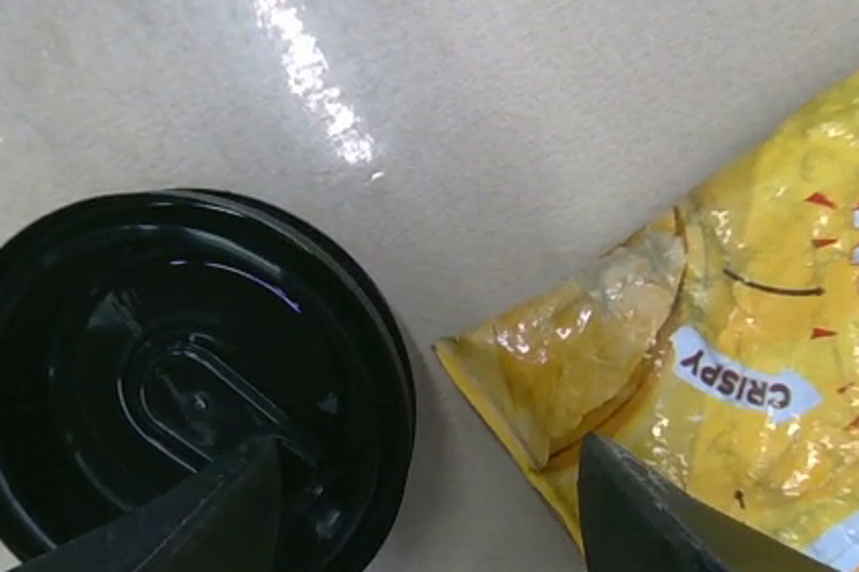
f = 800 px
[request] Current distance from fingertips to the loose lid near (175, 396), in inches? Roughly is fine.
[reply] ~2 inches.
